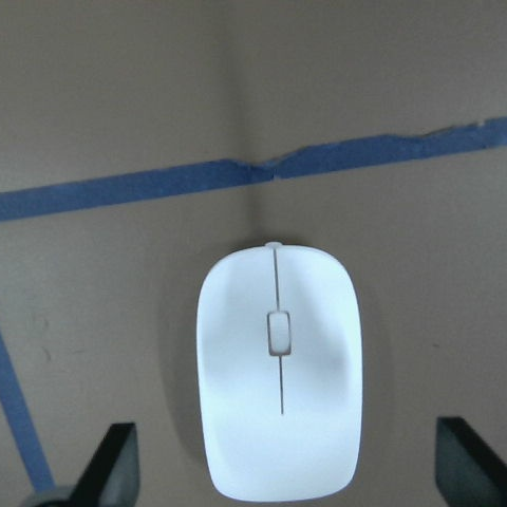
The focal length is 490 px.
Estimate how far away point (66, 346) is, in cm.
19.0
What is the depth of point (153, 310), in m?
0.185
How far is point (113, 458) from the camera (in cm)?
12.2
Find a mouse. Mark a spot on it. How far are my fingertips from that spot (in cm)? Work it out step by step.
Where the fingertips would meet: at (284, 433), depth ~ 16.0 cm
Mouse: at (279, 338), depth ~ 17.4 cm
Forward = object depth - fingertip depth = 17.4 - 16.0 = 1.4 cm
Right of the fingertips ~ -0.1 cm
Down from the fingertips ~ -2.8 cm
Straight-line distance = sqrt(forward**2 + right**2 + down**2) = sqrt(1.4**2 + (-0.1)**2 + (-2.8)**2) = 3.1 cm
